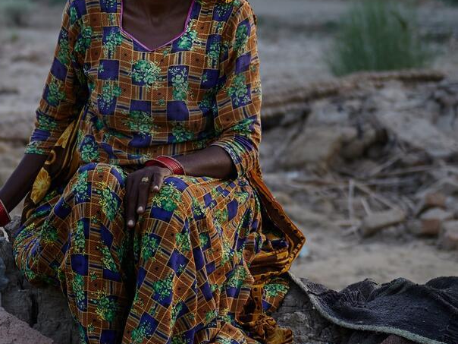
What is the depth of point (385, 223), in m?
6.742
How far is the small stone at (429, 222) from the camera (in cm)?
664.5
